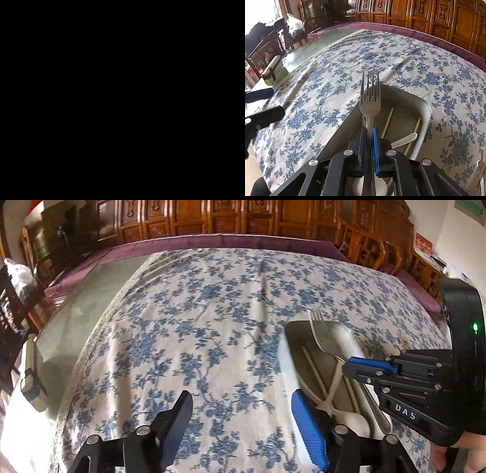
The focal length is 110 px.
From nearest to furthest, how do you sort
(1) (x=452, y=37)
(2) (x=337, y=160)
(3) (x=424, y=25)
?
(2) (x=337, y=160), (1) (x=452, y=37), (3) (x=424, y=25)

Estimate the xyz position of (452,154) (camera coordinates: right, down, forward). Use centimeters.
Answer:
(17.5, 11.1, 15.3)

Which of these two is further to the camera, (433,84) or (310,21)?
(310,21)

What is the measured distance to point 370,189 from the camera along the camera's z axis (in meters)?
0.067

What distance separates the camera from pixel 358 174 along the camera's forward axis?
64 millimetres

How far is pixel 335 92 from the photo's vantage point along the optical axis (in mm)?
292

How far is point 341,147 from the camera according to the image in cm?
18.3

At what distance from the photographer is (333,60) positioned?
0.399m

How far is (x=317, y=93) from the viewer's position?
298 mm

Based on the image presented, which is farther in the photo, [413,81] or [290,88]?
[290,88]

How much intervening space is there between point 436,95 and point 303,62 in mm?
522

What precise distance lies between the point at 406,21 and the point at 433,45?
0.754 meters

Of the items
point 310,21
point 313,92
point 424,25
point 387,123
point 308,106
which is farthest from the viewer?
point 310,21

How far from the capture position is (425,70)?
1.036 ft

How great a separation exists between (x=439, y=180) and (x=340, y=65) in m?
0.389

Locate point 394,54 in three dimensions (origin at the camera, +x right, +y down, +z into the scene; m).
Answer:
(0.104, -0.164, 0.386)

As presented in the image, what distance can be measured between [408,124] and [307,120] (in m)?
0.229

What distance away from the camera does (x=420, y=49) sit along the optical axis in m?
0.407

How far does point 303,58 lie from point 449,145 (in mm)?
643

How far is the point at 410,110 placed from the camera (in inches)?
8.38

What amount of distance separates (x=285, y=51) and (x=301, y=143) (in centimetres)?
127.9

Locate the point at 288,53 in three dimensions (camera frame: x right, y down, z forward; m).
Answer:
(-0.524, -0.311, 0.588)
